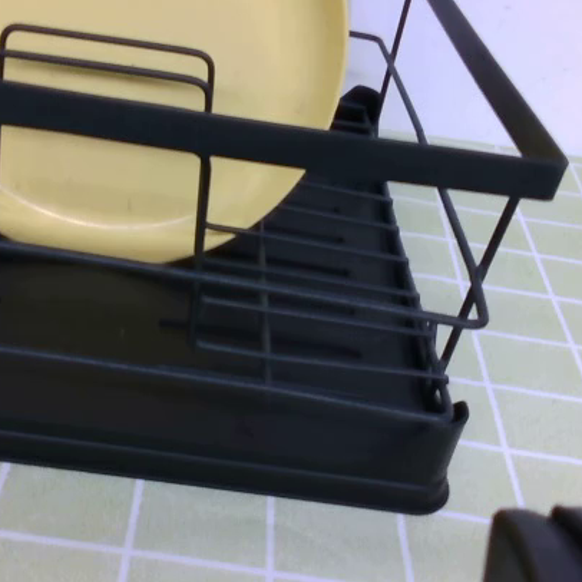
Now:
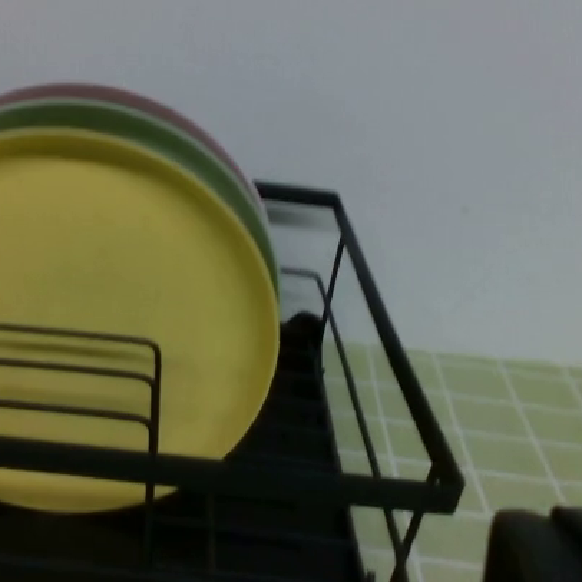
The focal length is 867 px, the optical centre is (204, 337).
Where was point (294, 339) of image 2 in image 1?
[349, 112]
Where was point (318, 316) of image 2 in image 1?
[378, 85]
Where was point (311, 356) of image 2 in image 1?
[367, 128]
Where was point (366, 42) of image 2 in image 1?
out of view
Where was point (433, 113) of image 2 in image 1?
out of view
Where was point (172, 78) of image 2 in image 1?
out of view
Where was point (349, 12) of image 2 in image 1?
out of view
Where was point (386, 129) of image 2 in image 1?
out of view
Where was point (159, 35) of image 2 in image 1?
out of view
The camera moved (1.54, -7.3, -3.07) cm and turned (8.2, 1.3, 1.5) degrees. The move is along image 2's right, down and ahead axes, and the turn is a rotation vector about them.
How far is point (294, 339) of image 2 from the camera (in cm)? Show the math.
Match in image 1: (349, 112)
Lens distortion: small
Corrected for the turn = (349, 112) rotated by (-8.2, -1.3, -1.5) degrees = (321, 238)
Shift in y = 238 − 339 = -101 px
Pixels from centre = 238 − 337 = -99 px
Depth = (focal length × move down − pixels from centre × move ahead) / shift = (867 × (-7.3) − (-99) × (-3.07)) / (-101) = (-6329.1 − 303.93) / (-101) = -6633.03 / (-101) = 65.7 cm
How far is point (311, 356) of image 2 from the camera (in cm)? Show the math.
Match in image 1: (367, 128)
Lens distortion: small
Corrected for the turn = (367, 128) rotated by (-8.2, -1.3, -1.5) degrees = (339, 253)
Shift in y = 253 − 356 = -103 px
Pixels from centre = 253 − 337 = -84 px
Depth = (focal length × move down − pixels from centre × move ahead) / shift = (867 × (-7.3) − (-84) × (-3.07)) / (-103) = (-6329.1 − 257.88) / (-103) = -6586.98 / (-103) = 64.0 cm
